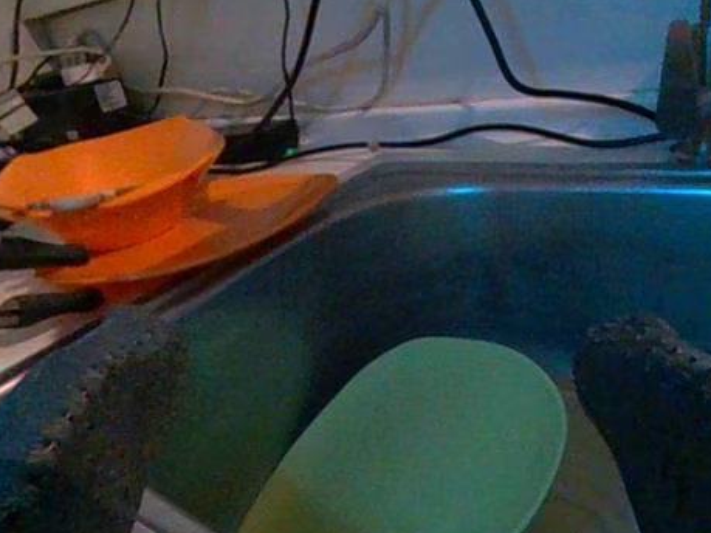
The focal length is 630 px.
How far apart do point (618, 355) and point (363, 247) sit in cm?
42.4

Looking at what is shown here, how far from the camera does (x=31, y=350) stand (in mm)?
367

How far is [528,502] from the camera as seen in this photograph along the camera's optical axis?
0.954 feet

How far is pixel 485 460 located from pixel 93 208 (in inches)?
12.42

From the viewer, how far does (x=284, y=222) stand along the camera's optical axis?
1.505 ft

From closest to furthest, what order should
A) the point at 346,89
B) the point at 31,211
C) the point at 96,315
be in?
the point at 96,315
the point at 31,211
the point at 346,89

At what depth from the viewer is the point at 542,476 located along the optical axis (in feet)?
0.987

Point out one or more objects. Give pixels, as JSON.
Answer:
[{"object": "metal spoon", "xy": [70, 200]}, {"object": "orange bowl", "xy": [107, 182]}]

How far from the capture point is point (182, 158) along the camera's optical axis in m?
0.532

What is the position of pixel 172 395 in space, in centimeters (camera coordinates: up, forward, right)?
(-2.0, 9.5, -2.8)

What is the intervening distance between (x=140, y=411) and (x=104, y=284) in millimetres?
361

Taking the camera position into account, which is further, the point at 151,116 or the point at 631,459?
the point at 151,116

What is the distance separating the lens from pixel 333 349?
50.5 centimetres

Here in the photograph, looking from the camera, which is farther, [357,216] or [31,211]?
[357,216]

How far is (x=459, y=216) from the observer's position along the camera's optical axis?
51.4 cm

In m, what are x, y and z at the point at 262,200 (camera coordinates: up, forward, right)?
(0.055, 0.524, -0.079)

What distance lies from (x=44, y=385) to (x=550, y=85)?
0.533 meters

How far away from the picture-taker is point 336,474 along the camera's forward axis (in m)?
0.414
